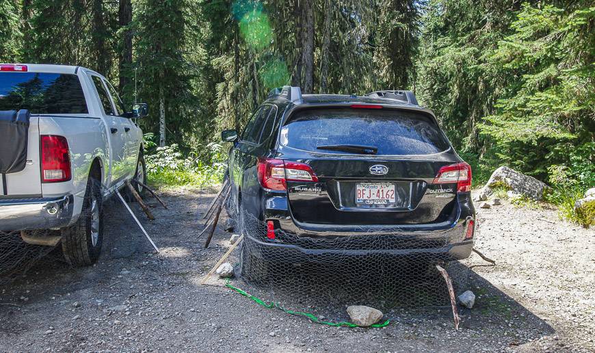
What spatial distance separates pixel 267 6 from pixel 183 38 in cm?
512

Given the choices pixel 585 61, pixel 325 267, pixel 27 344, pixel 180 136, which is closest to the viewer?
pixel 27 344

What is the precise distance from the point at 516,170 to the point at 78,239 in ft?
30.5

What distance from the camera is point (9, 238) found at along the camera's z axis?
4.64m

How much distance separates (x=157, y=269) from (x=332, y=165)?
258 centimetres

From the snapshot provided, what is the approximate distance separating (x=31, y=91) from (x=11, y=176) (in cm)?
178

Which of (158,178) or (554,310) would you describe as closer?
(554,310)

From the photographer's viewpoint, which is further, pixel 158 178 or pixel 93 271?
pixel 158 178

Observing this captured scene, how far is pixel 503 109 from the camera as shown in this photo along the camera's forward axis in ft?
37.1

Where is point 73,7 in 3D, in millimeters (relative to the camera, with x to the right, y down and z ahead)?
(-8324, -6265, 17781)

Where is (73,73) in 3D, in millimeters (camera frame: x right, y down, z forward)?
(-2679, -1231, 5723)

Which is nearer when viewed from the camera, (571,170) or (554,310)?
(554,310)

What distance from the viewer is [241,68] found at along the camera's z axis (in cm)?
1491

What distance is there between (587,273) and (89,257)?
18.3 feet

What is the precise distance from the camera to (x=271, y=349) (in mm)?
3504

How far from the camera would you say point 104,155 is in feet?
18.4

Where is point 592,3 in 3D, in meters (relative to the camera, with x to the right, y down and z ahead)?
(5.22, -3.06, 8.47)

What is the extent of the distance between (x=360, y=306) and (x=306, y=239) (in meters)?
0.78

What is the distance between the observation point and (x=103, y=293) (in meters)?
4.59

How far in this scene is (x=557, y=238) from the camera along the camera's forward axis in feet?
23.0

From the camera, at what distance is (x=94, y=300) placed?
14.5 feet

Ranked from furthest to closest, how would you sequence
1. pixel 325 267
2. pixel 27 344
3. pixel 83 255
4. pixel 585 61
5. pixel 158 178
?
pixel 158 178 > pixel 585 61 > pixel 83 255 > pixel 325 267 > pixel 27 344

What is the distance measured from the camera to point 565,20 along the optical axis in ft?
28.5
